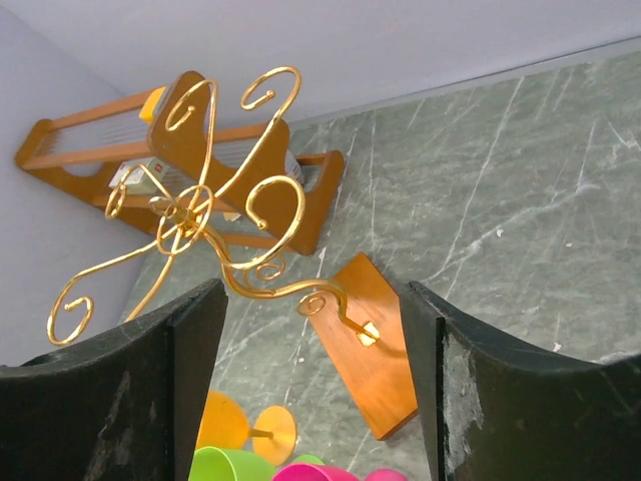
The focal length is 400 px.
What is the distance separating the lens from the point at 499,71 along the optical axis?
0.60 m

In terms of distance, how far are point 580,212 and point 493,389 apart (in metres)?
0.46

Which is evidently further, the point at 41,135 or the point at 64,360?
the point at 41,135

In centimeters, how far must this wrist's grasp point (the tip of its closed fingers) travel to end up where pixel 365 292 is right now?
38.6

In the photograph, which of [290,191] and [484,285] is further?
[290,191]

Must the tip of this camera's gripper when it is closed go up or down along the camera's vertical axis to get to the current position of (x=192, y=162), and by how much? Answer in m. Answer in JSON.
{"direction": "up", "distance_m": 0.103}

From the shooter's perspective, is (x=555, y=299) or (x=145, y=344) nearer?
(x=145, y=344)

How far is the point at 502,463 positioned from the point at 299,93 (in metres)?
0.77

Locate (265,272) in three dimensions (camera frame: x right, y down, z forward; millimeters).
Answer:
(-107, 59, 677)

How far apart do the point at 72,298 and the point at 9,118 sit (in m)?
0.36

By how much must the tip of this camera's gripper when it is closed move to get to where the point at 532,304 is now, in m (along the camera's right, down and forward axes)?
(0.228, 0.056, 0.281)

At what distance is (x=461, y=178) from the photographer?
1.800ft

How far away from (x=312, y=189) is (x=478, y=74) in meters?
0.32

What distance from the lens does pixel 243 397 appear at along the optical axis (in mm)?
585

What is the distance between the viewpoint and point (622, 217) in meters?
0.42

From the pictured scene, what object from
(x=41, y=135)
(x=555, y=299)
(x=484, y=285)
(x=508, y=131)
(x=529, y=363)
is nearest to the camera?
(x=529, y=363)

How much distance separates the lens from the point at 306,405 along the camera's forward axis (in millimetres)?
522

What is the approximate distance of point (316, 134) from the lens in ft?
2.51

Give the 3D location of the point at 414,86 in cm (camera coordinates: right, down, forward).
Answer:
(14.8, -26.0, 67.5)

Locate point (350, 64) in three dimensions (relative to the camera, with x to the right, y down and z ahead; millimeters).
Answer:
(38, -295, 670)

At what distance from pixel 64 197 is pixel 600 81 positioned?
0.94 meters

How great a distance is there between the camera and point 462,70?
2.045ft

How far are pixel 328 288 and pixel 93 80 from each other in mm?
774

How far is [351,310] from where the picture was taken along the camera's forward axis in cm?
52.8

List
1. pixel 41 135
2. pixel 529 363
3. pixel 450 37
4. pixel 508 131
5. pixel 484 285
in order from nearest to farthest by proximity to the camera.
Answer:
pixel 529 363 → pixel 484 285 → pixel 508 131 → pixel 450 37 → pixel 41 135

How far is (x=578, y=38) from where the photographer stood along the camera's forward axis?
1.739 feet

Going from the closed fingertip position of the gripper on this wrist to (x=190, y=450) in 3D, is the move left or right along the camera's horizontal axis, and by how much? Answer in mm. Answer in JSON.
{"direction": "left", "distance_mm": 35}
